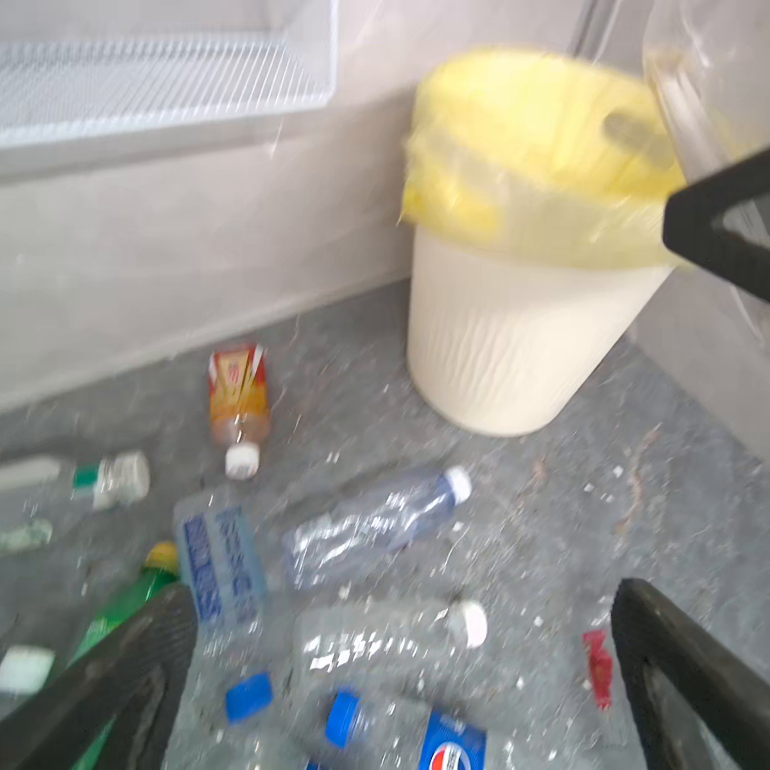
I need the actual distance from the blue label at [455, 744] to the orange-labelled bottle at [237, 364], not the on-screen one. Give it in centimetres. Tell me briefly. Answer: Around 36.4 cm.
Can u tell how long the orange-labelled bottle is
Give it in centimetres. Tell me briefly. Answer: About 13.3 cm.
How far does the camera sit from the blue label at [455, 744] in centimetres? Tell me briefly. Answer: Looks like 29.3 cm.
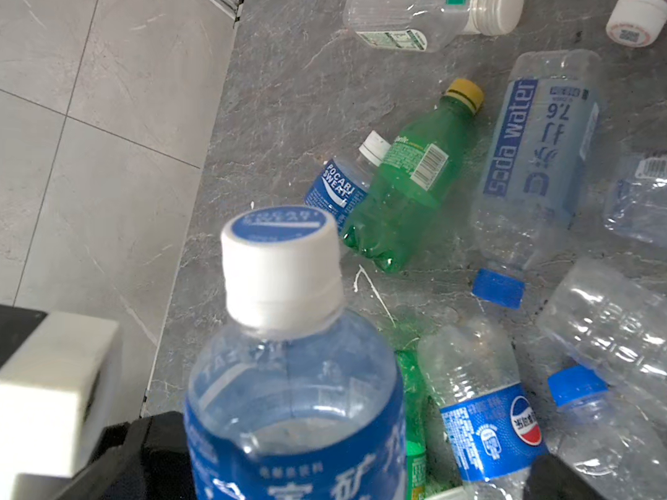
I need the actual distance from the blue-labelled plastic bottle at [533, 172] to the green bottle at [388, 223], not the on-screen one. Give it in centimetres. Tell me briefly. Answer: Around 10.8 cm.
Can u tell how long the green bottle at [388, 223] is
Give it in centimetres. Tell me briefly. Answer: About 16.1 cm.
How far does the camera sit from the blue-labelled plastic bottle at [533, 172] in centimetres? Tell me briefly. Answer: Looks like 26.4 cm.
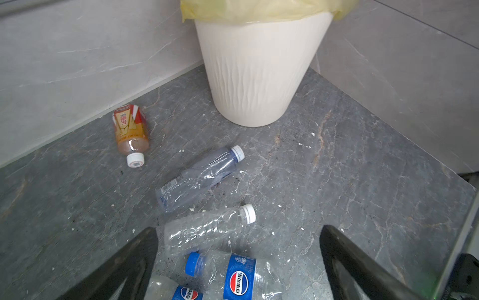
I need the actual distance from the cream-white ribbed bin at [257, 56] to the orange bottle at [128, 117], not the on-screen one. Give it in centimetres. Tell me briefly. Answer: Around 30.1 cm.
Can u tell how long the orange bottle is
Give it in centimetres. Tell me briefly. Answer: About 13.6 cm.
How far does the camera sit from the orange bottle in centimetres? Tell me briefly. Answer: Looks like 36.8 cm.
